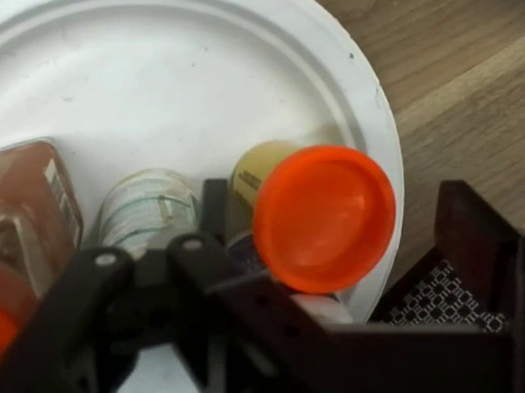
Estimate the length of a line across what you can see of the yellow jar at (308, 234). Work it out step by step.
True span: about 4.7 cm
Edges: (302, 292), (319, 145)
Apparent span = sqrt((319 - 302)^2 + (292 - 145)^2) = 148 px
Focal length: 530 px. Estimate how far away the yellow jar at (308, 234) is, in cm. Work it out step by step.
Distance = focal length * true span / apparent span = 530 * 4.7 / 148 = 16.8 cm
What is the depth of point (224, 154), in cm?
22.5
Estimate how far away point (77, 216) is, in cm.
20.3
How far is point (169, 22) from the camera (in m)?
0.201
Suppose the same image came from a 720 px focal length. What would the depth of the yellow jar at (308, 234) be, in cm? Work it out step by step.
Distance = focal length * true span / apparent span = 720 * 4.7 / 148 = 22.9 cm
